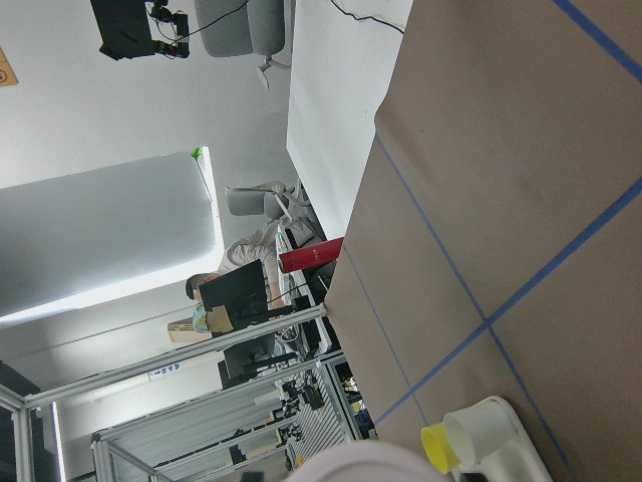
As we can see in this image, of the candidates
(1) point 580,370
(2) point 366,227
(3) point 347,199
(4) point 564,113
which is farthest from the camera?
(3) point 347,199

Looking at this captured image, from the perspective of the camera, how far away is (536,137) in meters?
0.51

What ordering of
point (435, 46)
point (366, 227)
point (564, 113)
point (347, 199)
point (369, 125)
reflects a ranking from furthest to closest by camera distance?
1. point (347, 199)
2. point (369, 125)
3. point (366, 227)
4. point (435, 46)
5. point (564, 113)

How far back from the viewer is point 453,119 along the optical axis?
0.64m

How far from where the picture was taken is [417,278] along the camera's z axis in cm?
86.9

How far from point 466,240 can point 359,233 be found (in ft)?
1.37

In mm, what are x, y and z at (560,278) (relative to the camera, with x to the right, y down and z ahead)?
(273, 45, 533)

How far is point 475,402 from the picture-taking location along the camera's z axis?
78.3 centimetres

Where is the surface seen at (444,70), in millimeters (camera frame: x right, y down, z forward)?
(166, -229, 630)

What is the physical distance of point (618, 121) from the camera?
0.42 metres

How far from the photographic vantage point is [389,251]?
37.53 inches

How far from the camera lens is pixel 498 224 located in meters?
0.61

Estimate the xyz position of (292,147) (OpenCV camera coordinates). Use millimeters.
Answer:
(-115, -355, 1785)

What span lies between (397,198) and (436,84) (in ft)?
0.82

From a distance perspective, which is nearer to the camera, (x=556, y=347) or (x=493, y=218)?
(x=556, y=347)

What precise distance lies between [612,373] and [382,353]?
68.4 cm

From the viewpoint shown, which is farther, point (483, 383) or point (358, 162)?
point (358, 162)

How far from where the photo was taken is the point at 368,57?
3.416ft

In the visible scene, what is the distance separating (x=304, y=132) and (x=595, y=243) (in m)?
1.24

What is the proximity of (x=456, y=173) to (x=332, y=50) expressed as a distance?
2.292 feet

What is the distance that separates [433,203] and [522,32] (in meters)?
0.30

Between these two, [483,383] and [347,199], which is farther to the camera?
[347,199]

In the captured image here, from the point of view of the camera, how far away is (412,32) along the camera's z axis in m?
0.68
